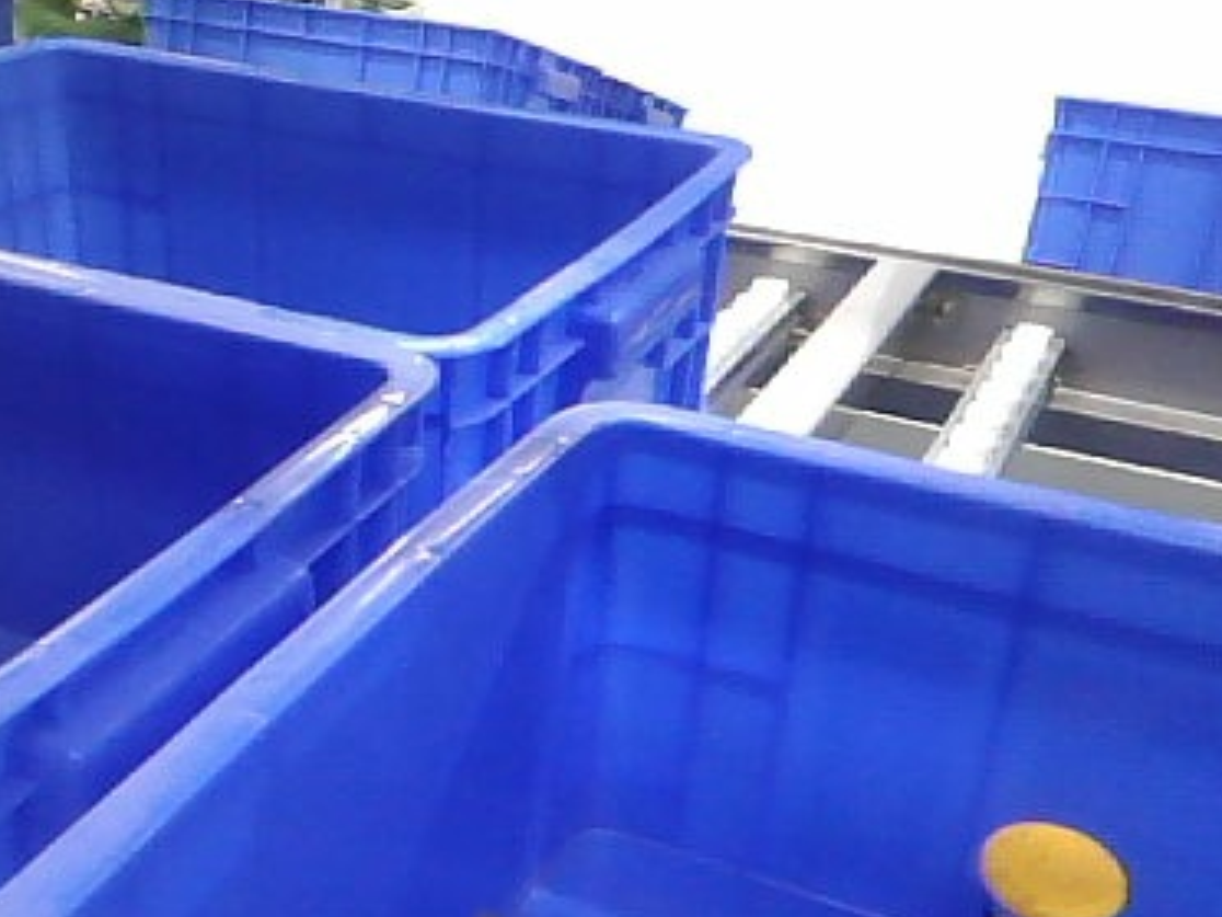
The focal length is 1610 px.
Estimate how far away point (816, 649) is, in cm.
49.9
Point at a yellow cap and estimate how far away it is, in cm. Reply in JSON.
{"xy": [1056, 879], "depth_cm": 44.1}
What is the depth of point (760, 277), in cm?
113.8
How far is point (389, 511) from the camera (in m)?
0.508
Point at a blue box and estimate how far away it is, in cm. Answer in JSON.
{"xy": [602, 297], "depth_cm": 62.8}
